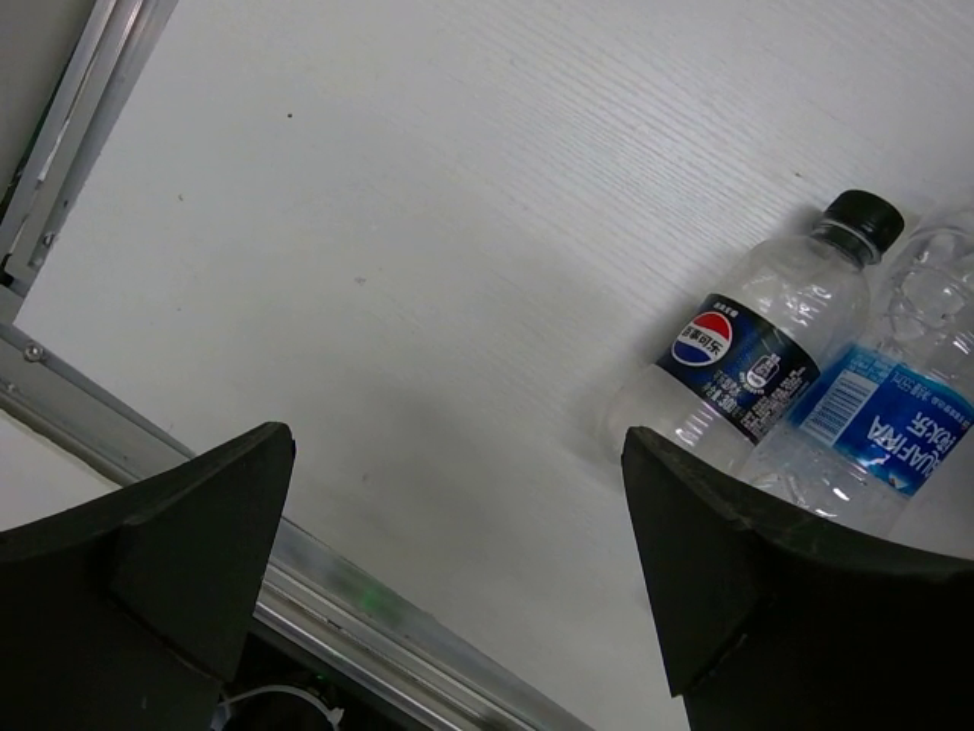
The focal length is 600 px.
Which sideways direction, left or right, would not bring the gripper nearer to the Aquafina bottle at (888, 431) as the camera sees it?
left
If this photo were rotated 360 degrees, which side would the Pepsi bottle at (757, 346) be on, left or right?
right
